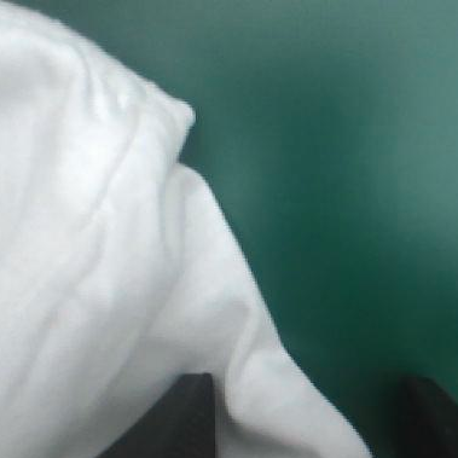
Measured at the fingertips, my distance to the T-shirt at x=301, y=447 is 0.6 cm.
